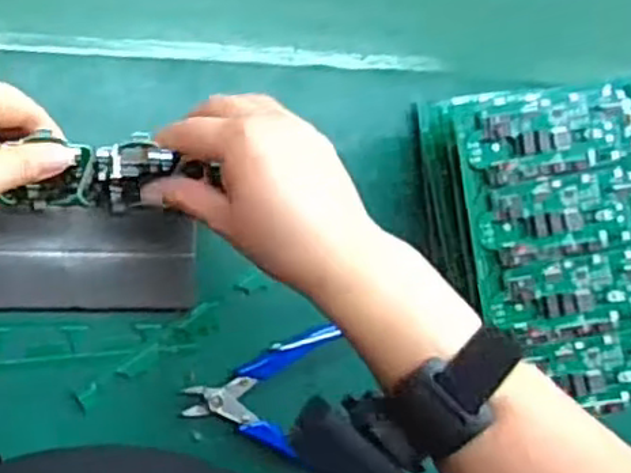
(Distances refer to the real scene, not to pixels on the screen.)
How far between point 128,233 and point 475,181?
20.9 centimetres

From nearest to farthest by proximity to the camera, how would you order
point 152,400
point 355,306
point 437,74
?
1. point 355,306
2. point 152,400
3. point 437,74

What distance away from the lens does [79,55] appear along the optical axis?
1.624 feet

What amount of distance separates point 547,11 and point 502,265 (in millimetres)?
227

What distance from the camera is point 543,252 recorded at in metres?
0.532

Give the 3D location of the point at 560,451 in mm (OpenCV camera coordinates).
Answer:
(93, 85, 360)

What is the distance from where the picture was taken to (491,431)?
368 mm

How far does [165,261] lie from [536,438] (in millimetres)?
248

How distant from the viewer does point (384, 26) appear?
0.599 m

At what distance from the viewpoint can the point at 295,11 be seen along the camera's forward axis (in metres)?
0.572

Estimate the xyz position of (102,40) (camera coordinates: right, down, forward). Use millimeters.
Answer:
(-134, -125, 510)

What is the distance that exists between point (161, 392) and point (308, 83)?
0.739ft

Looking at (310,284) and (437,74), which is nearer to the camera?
(310,284)

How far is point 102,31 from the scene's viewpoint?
0.512 meters

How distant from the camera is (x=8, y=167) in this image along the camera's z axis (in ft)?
1.208

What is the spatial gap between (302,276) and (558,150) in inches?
8.17

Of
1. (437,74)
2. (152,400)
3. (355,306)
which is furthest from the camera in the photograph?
(437,74)

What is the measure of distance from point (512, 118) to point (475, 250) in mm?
79

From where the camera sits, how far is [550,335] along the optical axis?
0.533 metres

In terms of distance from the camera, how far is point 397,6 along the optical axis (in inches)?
23.75

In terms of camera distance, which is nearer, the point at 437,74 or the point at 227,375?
the point at 227,375

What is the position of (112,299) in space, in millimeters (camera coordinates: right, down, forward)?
(-127, 40, 505)
